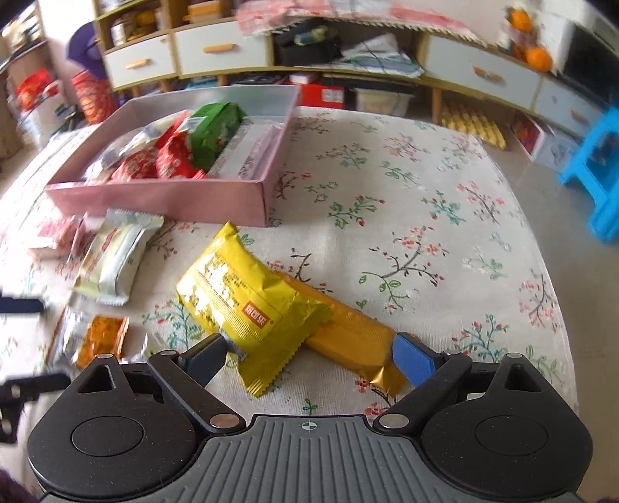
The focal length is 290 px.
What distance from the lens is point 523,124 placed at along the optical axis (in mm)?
907

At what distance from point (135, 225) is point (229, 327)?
0.140m

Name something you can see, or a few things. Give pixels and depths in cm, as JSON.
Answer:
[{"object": "orange bar", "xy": [348, 333], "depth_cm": 16.0}, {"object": "low cabinet", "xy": [217, 54], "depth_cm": 80.4}, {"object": "box", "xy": [219, 199], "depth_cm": 19.8}, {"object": "yellow packet", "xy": [240, 298], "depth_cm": 14.8}]

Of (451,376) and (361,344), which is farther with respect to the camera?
(361,344)

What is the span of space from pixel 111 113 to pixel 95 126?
3.566 ft

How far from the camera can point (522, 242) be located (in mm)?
210

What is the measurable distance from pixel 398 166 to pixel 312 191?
0.318 ft

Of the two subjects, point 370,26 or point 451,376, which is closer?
point 451,376

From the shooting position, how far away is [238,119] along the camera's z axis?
0.276 meters

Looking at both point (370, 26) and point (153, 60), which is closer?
point (370, 26)

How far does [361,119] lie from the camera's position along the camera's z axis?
32.7cm

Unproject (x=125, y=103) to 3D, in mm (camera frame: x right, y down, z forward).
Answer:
(-256, -226, 292)

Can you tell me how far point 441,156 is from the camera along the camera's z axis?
0.286 m

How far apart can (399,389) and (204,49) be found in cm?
115.6

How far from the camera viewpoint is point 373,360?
15.0 cm

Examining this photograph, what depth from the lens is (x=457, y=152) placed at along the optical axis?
294 mm

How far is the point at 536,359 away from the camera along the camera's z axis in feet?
0.486

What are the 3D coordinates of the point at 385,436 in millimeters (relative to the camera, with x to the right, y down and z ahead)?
(16, 35, 51)
